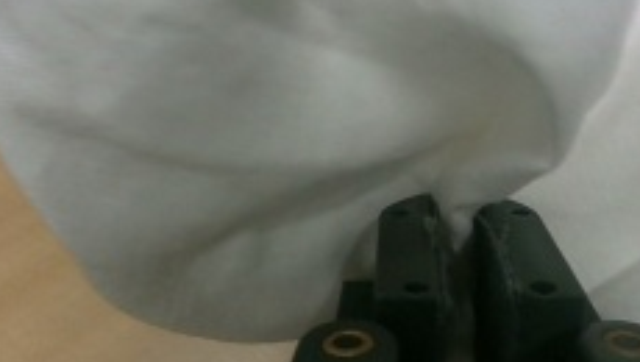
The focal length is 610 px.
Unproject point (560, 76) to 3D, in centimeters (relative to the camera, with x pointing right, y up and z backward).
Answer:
(4.4, 1.9, -10.7)

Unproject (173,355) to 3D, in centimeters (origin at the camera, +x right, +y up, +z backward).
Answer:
(-3.0, -3.6, -12.8)

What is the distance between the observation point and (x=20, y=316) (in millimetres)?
144

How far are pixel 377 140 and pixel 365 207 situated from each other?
0.01m

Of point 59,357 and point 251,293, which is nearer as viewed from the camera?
point 251,293

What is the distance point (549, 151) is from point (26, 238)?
12.2 centimetres

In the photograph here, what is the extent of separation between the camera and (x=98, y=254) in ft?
0.38

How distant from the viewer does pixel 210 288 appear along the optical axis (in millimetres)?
114

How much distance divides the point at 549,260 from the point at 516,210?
1.7 cm

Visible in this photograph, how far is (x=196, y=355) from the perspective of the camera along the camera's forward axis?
12.6 cm

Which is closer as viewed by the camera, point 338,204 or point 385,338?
point 385,338

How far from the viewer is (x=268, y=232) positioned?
0.381ft

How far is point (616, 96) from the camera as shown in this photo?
10.6 centimetres

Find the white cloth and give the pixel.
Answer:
(268, 146)

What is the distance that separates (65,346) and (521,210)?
10.2 centimetres

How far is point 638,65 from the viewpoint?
10.6 cm

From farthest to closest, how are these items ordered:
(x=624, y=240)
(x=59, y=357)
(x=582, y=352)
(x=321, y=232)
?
(x=59, y=357)
(x=321, y=232)
(x=624, y=240)
(x=582, y=352)

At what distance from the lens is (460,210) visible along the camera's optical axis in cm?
10.7
